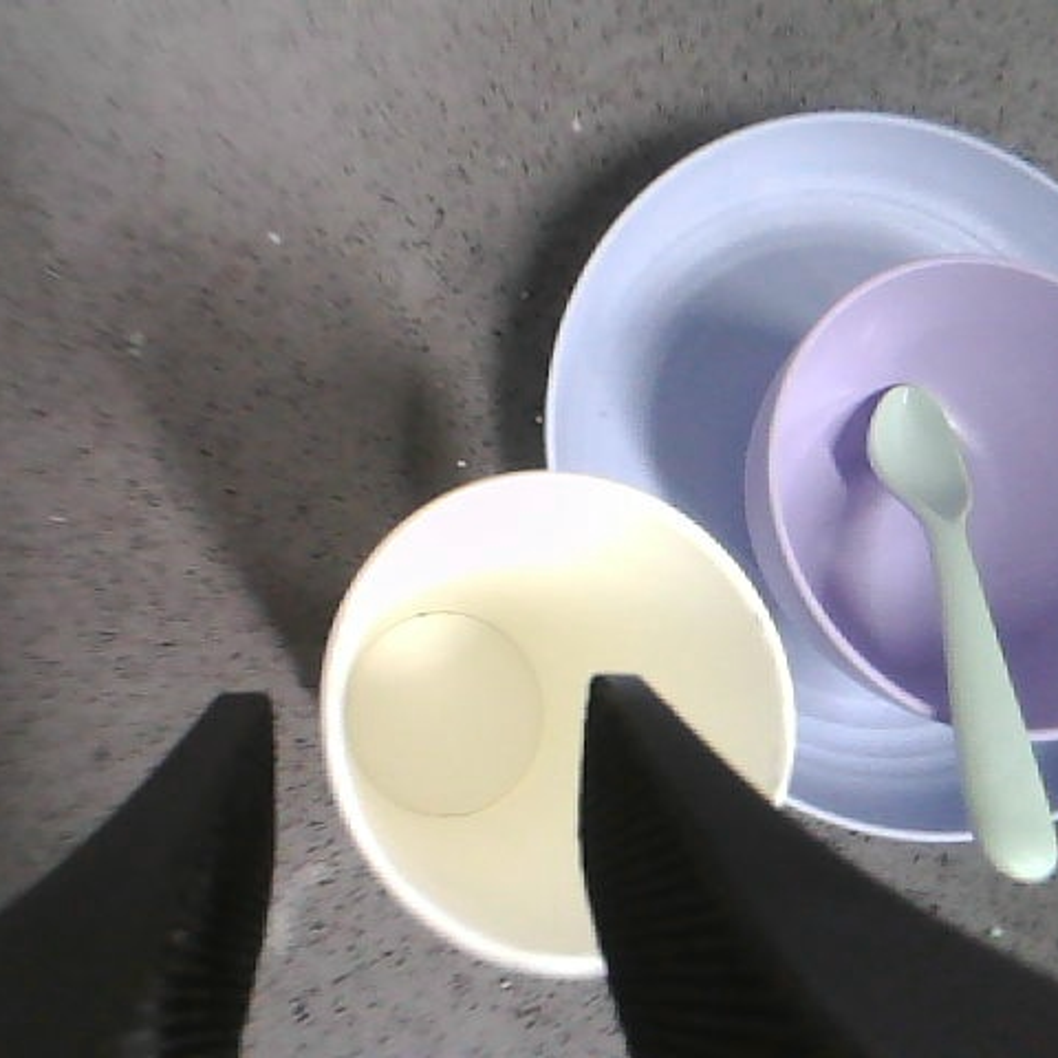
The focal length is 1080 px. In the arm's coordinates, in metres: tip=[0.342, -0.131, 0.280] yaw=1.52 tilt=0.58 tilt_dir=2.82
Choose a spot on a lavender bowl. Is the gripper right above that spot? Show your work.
Lavender bowl: pixel (1043, 380)
Where the gripper would land: (348, 717)
Offset right in the picture ≈ 0.217 m
Offset up in the picture ≈ 0.097 m
Picture right, in the arm's axes = (cos(yaw), sin(yaw)) = (cos(1.52), sin(1.52)) = (0.051, 0.999)
Picture up, in the arm's axes = (-sin(yaw), cos(yaw)) = (-0.999, 0.051)
Move = offset right × picture right + offset up × picture up = 0.217 × (0.051, 0.999) + 0.097 × (-0.999, 0.051) = (-0.086, 0.222) m
Target = tip + move = (0.342, -0.131) + (-0.086, 0.222) = (0.256, 0.091) m
Length of the move = √((-0.086)² + 0.222²) = 0.238 m
Lined up (within 0.02 m)? 0.238 ≥ 0.02, so no
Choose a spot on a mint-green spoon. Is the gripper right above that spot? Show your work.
Mint-green spoon: pixel (915, 450)
Where the gripper would land: (348, 717)
Offset right in the picture ≈ 0.185 m
Offset up in the picture ≈ 0.078 m
Picture right, in the arm's axes = (cos(yaw), sin(yaw)) = (cos(1.52), sin(1.52)) = (0.051, 0.999)
Picture up, in the arm's axes = (-sin(yaw), cos(yaw)) = (-0.999, 0.051)
Move = offset right × picture right + offset up × picture up = 0.185 × (0.051, 0.999) + 0.078 × (-0.999, 0.051) = (-0.068, 0.189) m
Target = tip + move = (0.342, -0.131) + (-0.068, 0.189) = (0.274, 0.058) m
Length of the move = √((-0.068)² + 0.189²) = 0.201 m
Lined up (within 0.02 m)? 0.201 ≥ 0.02, so no
